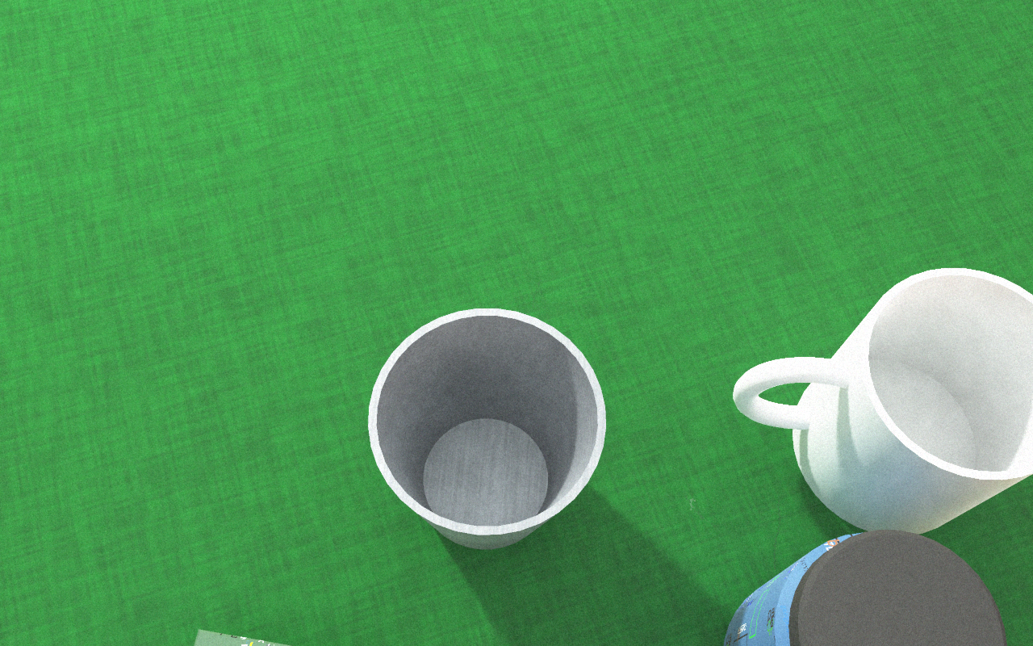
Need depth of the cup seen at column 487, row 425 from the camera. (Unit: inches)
Measured from the camera, the cup seen at column 487, row 425 is 18.5 inches away.
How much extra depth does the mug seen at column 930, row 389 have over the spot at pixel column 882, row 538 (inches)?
The difference in camera distance, the mug seen at column 930, row 389 minus the spot at pixel column 882, row 538, is 5.3 inches.
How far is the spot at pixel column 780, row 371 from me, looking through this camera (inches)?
From the lens, the spot at pixel column 780, row 371 is about 16.0 inches away.
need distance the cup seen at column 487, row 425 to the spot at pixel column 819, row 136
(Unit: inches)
Going straight from the cup seen at column 487, row 425 to the spot at pixel column 819, row 136 covers 9.0 inches.
